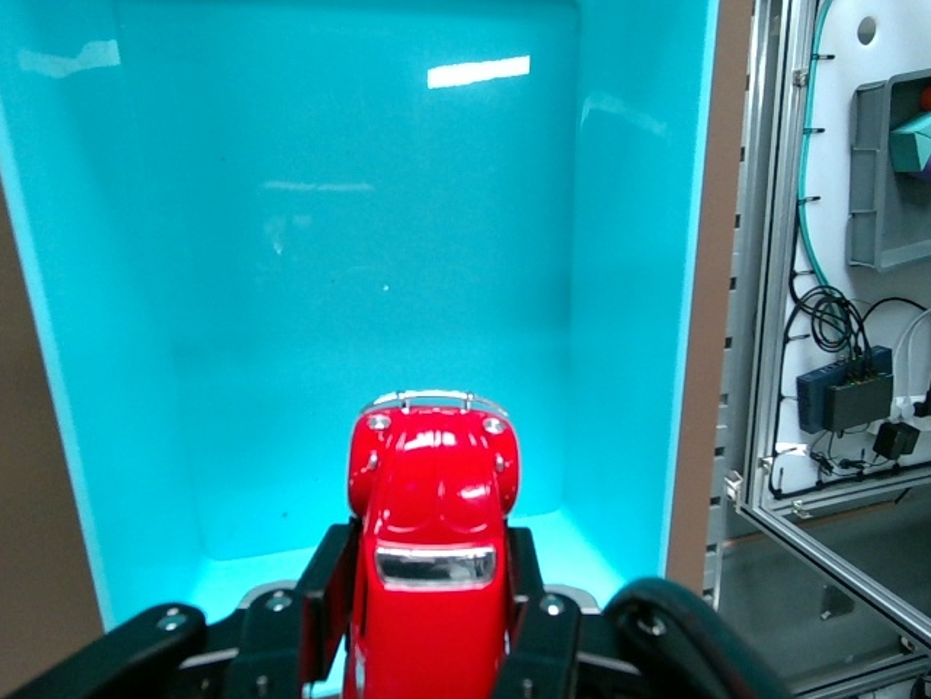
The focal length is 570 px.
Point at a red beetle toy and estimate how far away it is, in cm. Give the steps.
Position in the image: (434, 466)
Edges: (360, 543), (506, 547)
Apparent size = sqrt((506 - 360)^2 + (547 - 543)^2) = 146 px
Actual size: about 3.5 cm
Depth = focal length * actual size / apparent size = 570 * 3.5 / 146 = 13.7 cm
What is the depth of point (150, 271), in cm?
26.2
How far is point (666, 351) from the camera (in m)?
0.248
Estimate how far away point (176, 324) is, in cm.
27.5
